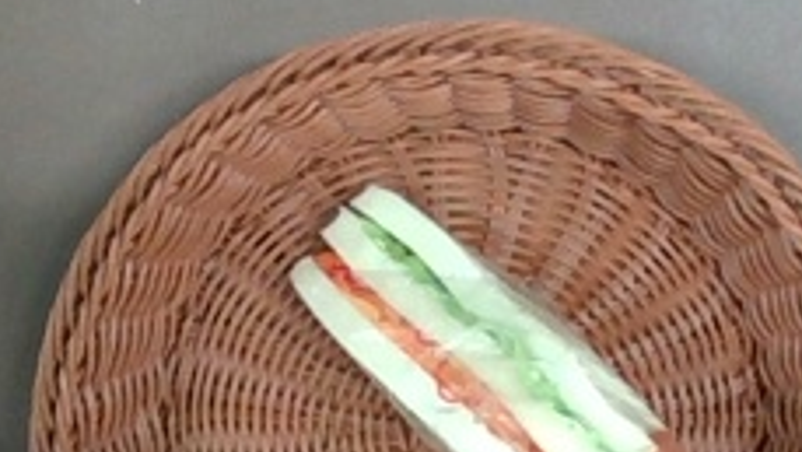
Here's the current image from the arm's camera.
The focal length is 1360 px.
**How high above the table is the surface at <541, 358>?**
0.102 m.

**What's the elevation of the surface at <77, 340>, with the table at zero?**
0.058 m.

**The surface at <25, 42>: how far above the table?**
0.000 m.

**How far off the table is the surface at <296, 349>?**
0.017 m.

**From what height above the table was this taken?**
0.496 m.

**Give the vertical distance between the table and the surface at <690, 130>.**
0.062 m.

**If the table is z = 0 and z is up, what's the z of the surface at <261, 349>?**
0.016 m.

